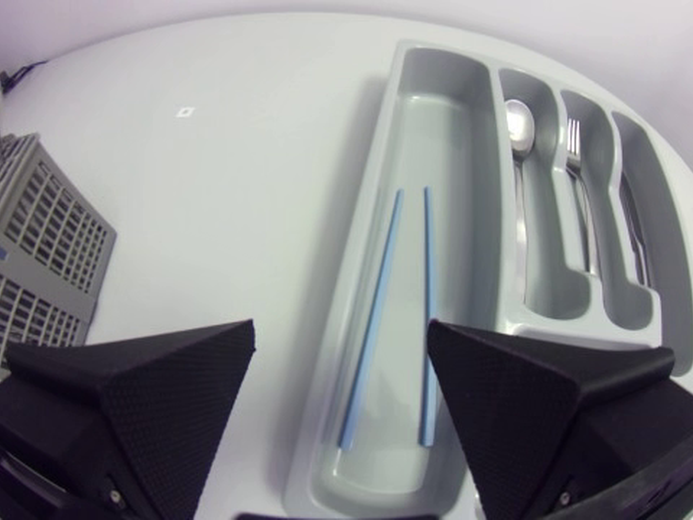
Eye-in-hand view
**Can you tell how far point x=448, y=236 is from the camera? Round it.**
22 centimetres

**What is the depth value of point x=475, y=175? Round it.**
23 centimetres

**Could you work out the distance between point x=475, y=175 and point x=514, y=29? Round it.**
35 centimetres

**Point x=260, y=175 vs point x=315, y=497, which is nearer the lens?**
point x=315, y=497

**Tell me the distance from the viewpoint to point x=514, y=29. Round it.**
36 centimetres

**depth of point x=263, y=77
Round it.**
31 centimetres

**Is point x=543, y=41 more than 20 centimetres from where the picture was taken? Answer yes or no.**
yes

